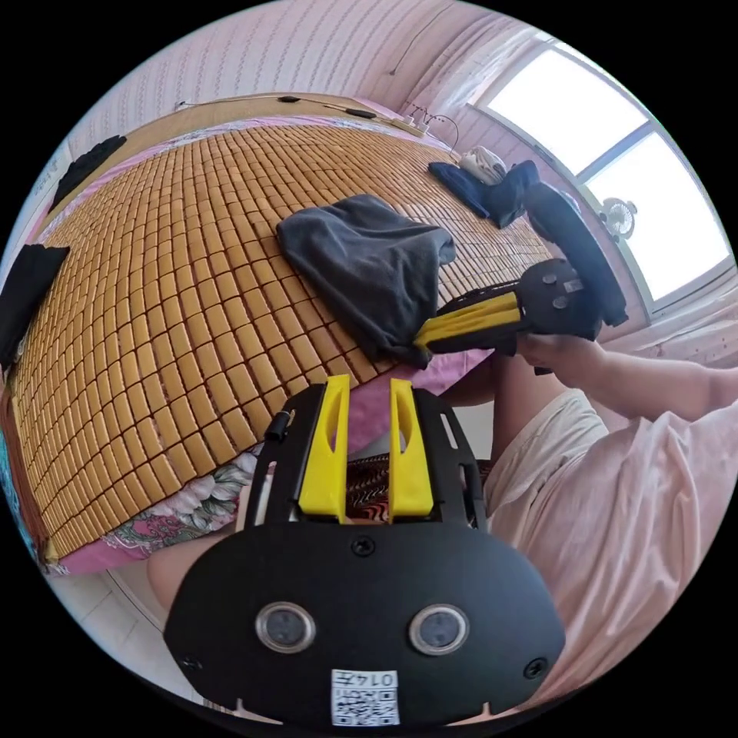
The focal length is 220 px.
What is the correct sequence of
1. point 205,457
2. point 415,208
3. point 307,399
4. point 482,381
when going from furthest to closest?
point 482,381 → point 415,208 → point 205,457 → point 307,399

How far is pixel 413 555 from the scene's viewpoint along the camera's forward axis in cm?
4.3

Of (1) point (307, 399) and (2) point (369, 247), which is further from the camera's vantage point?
(2) point (369, 247)

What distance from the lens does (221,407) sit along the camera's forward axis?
0.631 feet

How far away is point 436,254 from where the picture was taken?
0.258 m

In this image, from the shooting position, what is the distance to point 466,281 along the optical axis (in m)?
0.388

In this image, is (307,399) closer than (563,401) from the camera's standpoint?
Yes

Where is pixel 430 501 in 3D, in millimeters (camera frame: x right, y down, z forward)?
(19, 40, 61)

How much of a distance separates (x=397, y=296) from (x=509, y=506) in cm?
29.5

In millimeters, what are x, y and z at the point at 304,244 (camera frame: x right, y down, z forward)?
(-93, -179, 255)

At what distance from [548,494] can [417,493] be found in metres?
0.224

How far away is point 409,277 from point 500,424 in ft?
1.064

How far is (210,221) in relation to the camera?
233mm

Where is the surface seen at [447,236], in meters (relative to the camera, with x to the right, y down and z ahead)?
(0.117, -0.220, 0.289)

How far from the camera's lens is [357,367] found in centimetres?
25.6

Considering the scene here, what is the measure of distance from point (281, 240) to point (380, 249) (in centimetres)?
13.9

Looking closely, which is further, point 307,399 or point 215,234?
point 215,234

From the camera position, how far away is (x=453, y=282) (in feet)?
1.207

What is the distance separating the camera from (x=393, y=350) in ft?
0.848

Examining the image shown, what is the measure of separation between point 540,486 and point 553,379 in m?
0.245

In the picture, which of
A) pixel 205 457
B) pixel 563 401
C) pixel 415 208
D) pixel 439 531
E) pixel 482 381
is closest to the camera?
pixel 439 531

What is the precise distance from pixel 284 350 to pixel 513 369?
0.441m

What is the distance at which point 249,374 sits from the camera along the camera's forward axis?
213 millimetres
